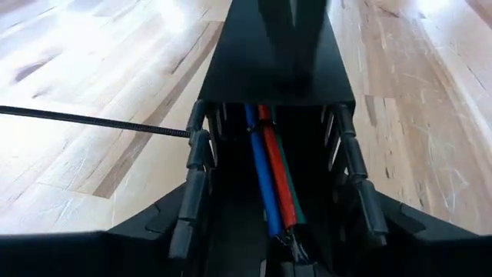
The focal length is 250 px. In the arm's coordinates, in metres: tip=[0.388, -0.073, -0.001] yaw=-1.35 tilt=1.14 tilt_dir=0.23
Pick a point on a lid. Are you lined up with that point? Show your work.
Lid: pixel (268, 62)
Where the gripper would land if lowered vertically: (271, 184)
Error right in the picture ≈ -0.001 m
Error up in the picture ≈ 0.028 m
Picture right, in the arm's axes = (cos(yaw), sin(yaw)) = (cos(-1.35), sin(-1.35)) = (0.219, -0.976)
Picture up, in the arm's axes = (-sin(yaw), cos(yaw)) = (0.976, 0.219)
Move = error right × picture right + error up × picture up = -0.001 × (0.219, -0.976) + 0.028 × (0.976, 0.219) = (0.027, 0.007) m
Target = tip + move = (0.388, -0.073) + (0.027, 0.007) = (0.415, -0.066) m
Distance to move = √(0.027² + 0.007²) = 0.028 m
Lined up (within 0.02 m)? 0.028 ≥ 0.02, so no
